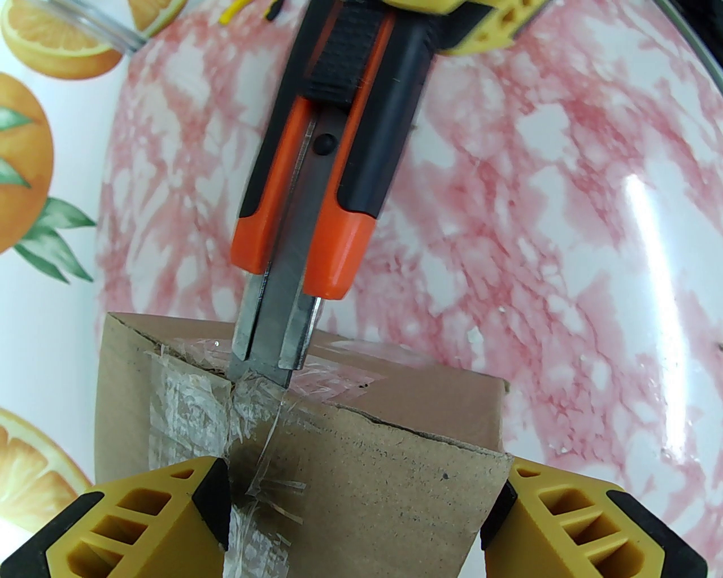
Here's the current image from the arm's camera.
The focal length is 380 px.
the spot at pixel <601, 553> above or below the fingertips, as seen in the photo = Below.
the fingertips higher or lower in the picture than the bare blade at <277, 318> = Lower.
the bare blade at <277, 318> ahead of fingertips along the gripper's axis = 1.1 cm.
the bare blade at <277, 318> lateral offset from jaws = 1.1 cm left.
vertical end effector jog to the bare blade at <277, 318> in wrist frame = 3.9 cm up.
